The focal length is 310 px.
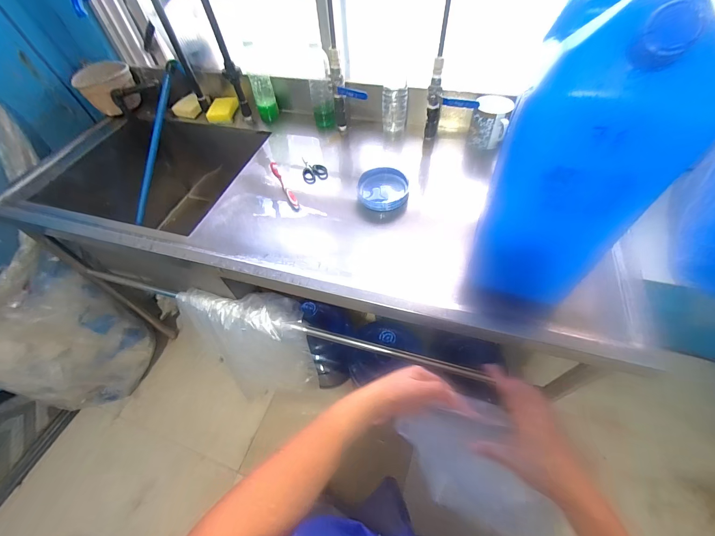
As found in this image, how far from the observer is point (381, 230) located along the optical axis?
685mm

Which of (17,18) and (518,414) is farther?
(17,18)

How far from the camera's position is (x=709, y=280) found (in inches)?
20.99

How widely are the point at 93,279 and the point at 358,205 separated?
975 millimetres

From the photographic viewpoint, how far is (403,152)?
3.060 ft

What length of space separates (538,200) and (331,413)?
0.344m

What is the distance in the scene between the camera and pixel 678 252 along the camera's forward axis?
580 mm

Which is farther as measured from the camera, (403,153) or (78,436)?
(78,436)

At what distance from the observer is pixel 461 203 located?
0.926m

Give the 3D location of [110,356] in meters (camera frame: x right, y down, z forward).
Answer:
(-0.908, 0.324, 1.150)

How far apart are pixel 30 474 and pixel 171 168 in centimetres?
124.4

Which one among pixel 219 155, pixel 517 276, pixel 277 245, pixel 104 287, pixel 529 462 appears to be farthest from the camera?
pixel 219 155

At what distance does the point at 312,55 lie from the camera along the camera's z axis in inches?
34.30

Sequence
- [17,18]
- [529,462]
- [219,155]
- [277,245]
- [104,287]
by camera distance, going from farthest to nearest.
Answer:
[219,155] > [104,287] > [17,18] > [277,245] > [529,462]

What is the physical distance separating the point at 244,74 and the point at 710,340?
1.803 metres

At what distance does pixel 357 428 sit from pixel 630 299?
0.533m

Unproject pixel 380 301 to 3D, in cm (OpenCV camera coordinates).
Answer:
(4.1, 6.1, 56.5)

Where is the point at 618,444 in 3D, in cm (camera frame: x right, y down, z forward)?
(91.1, 61.5, 109.3)

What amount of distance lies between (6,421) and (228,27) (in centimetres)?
166.8

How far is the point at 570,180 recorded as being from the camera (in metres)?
0.342

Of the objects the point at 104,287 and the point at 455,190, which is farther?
the point at 104,287

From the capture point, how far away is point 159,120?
981mm

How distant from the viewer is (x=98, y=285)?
3.520 ft
